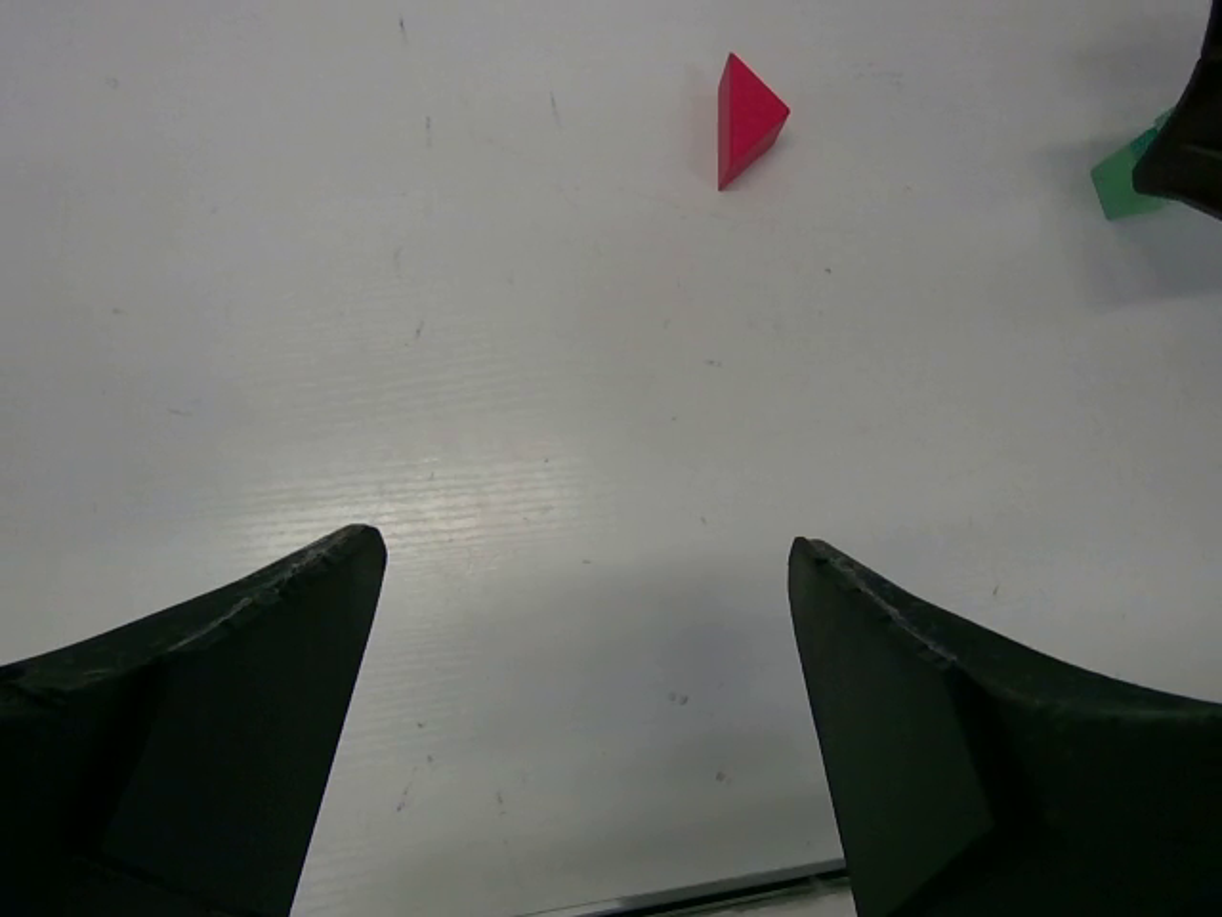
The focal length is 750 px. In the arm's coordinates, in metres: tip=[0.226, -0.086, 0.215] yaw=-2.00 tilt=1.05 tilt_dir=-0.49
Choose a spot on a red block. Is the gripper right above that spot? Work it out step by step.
Red block: at (753, 115)
Spot straight below the gripper: (555, 573)
Gap right in the image ~ 0.089 m
Gap up in the image ~ 0.214 m
Image right, in the arm's axes = (cos(yaw), sin(yaw)) = (cos(-2.00), sin(-2.00)) = (-0.416, -0.909)
Image up, in the arm's axes = (-sin(yaw), cos(yaw)) = (0.909, -0.416)
Move = gap right * image right + gap up * image up = 0.089 * (-0.416, -0.909) + 0.214 * (0.909, -0.416) = (0.158, -0.170) m
Goal = tip + move = (0.226, -0.086) + (0.158, -0.170) = (0.384, -0.256) m
Distance to move = sqrt(0.158**2 + (-0.170)**2) = 0.232 m
Lined up (within 0.02 m)? 0.232 >= 0.02, so no
